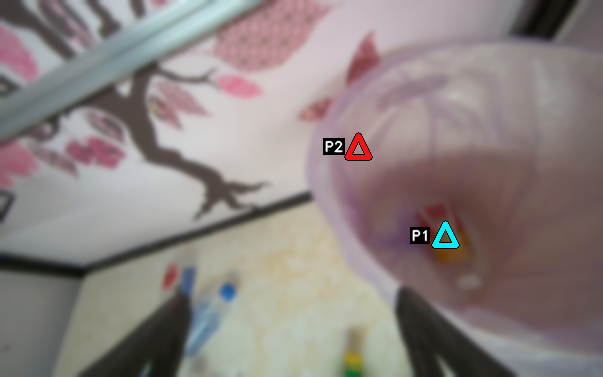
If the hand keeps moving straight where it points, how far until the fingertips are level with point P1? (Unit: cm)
22.1 centimeters
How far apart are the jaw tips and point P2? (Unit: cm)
22.9 centimeters
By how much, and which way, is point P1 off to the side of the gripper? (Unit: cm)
Right: 26.7 centimeters
